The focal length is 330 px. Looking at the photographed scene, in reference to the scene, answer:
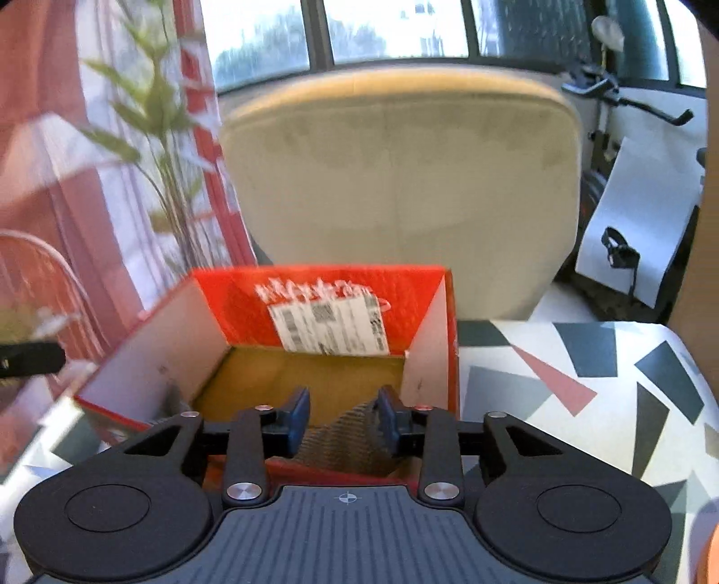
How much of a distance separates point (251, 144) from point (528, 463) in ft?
1.20

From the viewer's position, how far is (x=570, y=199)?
0.30 meters

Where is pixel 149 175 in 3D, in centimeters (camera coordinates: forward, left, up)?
(56.3, 39.7, 28.5)

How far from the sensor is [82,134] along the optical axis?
0.39m

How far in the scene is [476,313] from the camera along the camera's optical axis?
17.93 inches

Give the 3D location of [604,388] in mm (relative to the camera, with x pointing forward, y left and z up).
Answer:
(300, -308, -87)

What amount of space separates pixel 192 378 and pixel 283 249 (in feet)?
0.68

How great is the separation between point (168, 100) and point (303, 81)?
0.97m

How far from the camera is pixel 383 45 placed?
3.967ft

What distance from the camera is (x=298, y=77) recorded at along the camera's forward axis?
130.2cm

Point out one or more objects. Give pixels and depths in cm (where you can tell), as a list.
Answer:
- bench (584, 382): 31.7 cm
- red cardboard box (315, 288): 36.1 cm
- white shipping label (330, 326): 38.1 cm
- beige padded chair (400, 180): 31.4 cm
- leafy plant (148, 135): 53.3 cm
- pink curtain (41, 135)

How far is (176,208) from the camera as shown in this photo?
64.9cm

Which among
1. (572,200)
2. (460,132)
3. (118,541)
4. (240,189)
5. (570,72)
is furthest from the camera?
(570,72)

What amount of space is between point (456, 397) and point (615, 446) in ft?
0.77

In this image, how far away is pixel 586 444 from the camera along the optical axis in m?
0.25

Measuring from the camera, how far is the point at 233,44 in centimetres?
127.0

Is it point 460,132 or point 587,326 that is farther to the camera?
point 587,326

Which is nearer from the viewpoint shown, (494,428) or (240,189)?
(494,428)
